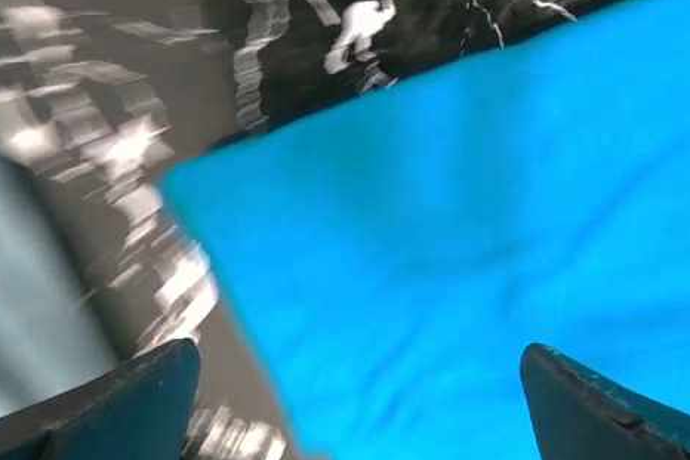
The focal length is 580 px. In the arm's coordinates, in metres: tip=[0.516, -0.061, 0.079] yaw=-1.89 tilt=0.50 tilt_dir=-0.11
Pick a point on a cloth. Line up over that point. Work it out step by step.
Cloth: pixel (606, 190)
Going straight down, the gripper lands at: (377, 284)
Gap right in the image ≈ 0.068 m
Gap up in the image ≈ 0.035 m
Image right, in the arm's axes = (cos(yaw), sin(yaw)) = (cos(-1.89), sin(-1.89)) = (-0.314, -0.949)
Image up, in the arm's axes = (-sin(yaw), cos(yaw)) = (0.949, -0.314)
Move = gap right * image right + gap up * image up = 0.068 * (-0.314, -0.949) + 0.035 * (0.949, -0.314) = (0.012, -0.076) m
Goal = tip + move = (0.516, -0.061) + (0.012, -0.076) = (0.528, -0.137) m
Distance to move = sqrt(0.012^2 + (-0.076)^2) = 0.077 m
Lined up before the move (within 0.02 m)? 0.077 >= 0.02, so no
